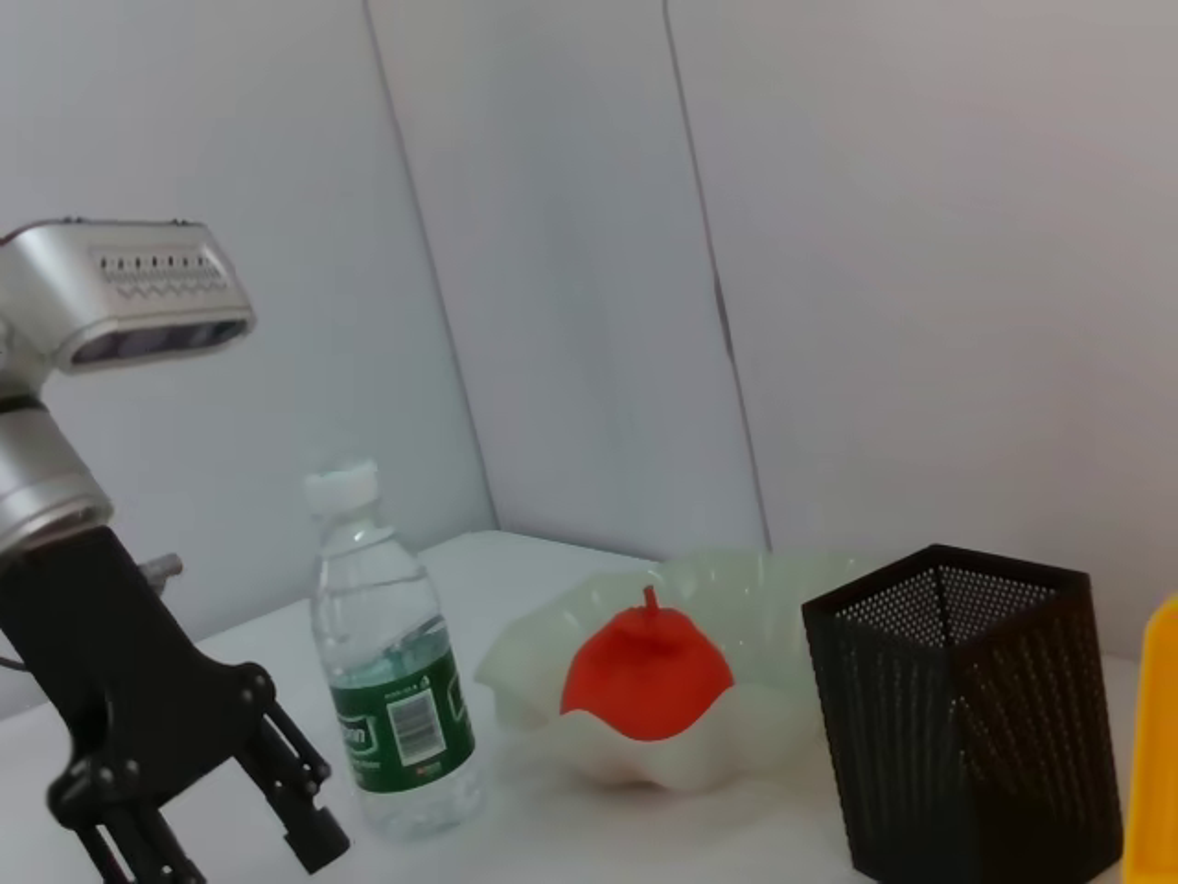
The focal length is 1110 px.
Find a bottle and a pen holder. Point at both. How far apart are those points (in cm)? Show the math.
Bottle: pixel (378, 625), depth ≈ 51.4 cm
Pen holder: pixel (959, 673), depth ≈ 35.6 cm
Offset across the image ≈ 21.7 cm
Depth offset = 51.4 - 35.6 = 15.8 cm
Distance = sqrt(offset across the image^2 + depth offset^2) = sqrt(21.7^2 + 15.8^2) = 26.8 cm
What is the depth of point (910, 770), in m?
0.39
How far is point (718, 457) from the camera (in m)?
0.77
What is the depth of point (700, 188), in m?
0.70
